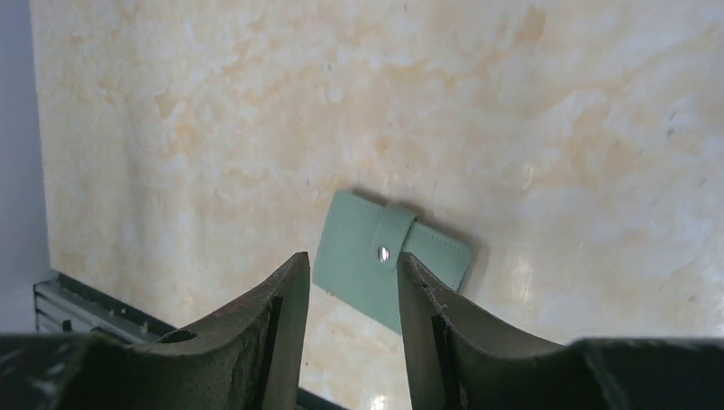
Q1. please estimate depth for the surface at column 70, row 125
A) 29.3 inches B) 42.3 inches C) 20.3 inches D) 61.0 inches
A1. C

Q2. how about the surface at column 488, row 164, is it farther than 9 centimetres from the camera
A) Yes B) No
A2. A

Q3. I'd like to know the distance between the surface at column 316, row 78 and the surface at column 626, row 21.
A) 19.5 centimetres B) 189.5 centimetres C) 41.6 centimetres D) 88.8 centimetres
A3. A

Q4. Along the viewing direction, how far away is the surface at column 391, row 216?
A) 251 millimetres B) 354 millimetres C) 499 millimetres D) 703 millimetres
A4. A

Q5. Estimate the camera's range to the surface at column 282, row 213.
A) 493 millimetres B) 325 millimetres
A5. B

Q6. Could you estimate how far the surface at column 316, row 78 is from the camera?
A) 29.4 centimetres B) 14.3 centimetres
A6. A

